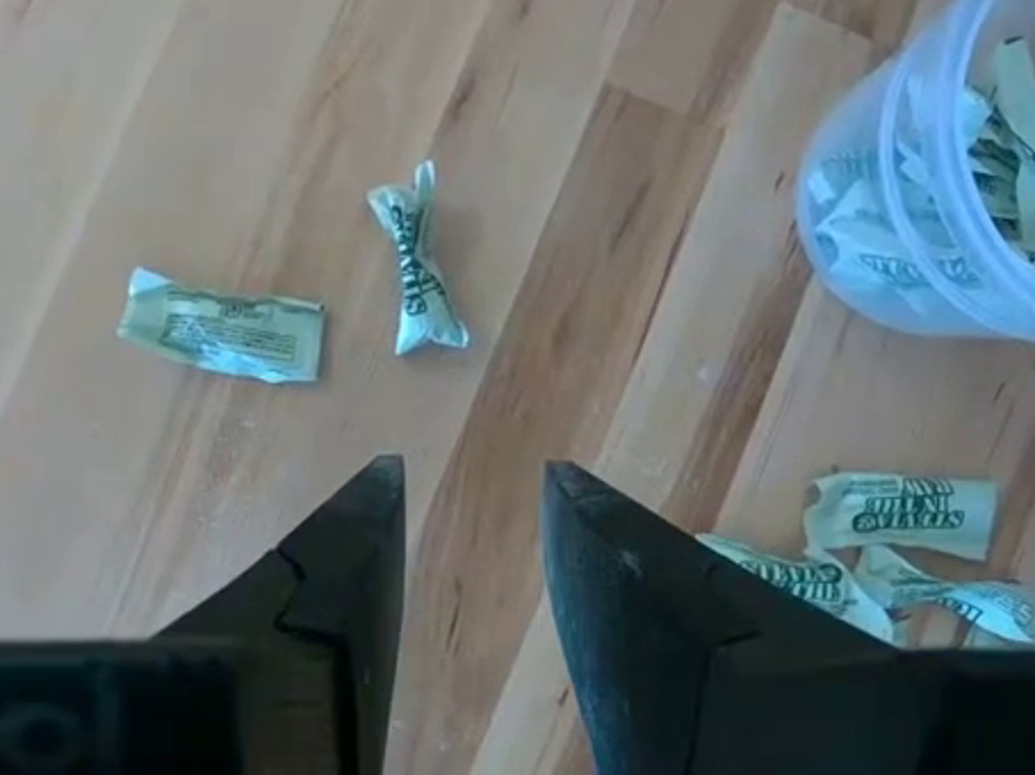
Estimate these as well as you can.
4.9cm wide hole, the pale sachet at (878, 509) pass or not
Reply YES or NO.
YES
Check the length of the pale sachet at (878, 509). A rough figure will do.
roughly 6cm
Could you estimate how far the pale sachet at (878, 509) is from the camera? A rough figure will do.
roughly 24cm
